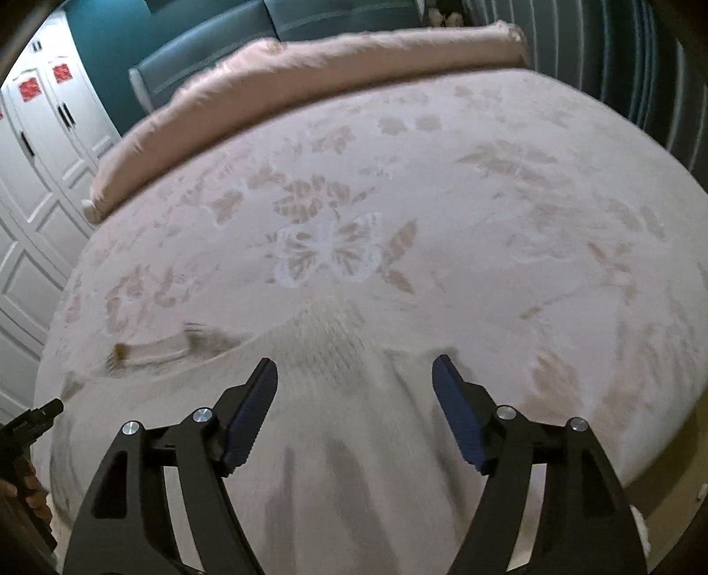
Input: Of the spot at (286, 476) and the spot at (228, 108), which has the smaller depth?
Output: spot at (286, 476)
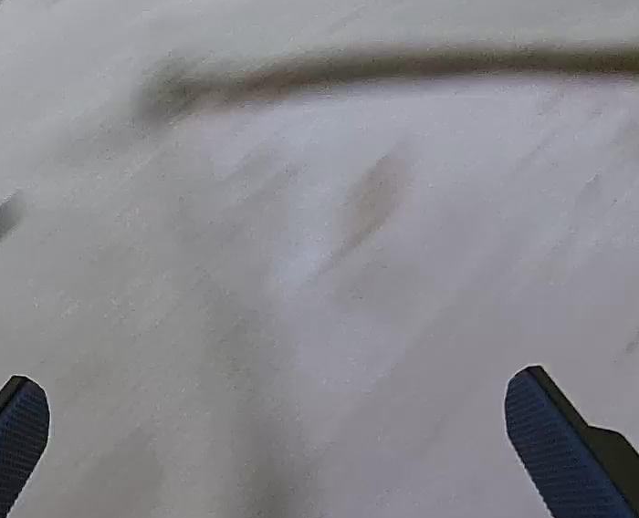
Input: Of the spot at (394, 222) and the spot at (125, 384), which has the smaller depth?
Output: spot at (125, 384)
